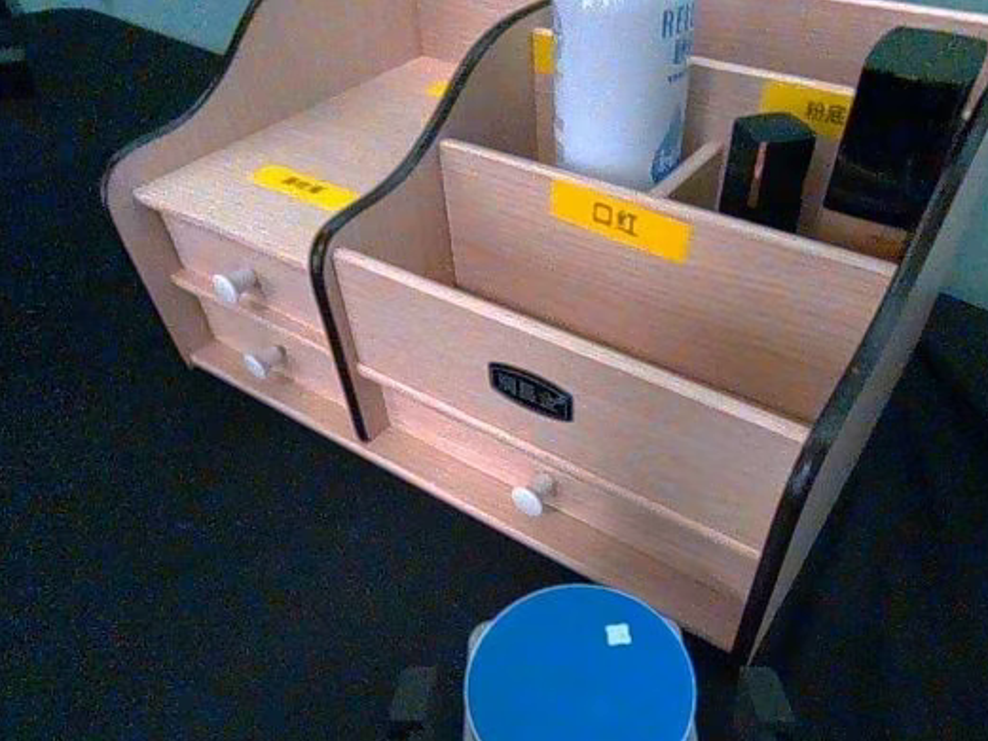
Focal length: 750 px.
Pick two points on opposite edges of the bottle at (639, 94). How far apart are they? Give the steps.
Real span ~ 4.2 cm
Opposite edges: (556, 94), (687, 94)
Span in pixels = 687 - 556 = 131 px
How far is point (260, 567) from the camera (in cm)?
26.5
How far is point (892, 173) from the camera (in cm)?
20.1
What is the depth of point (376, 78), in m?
0.361
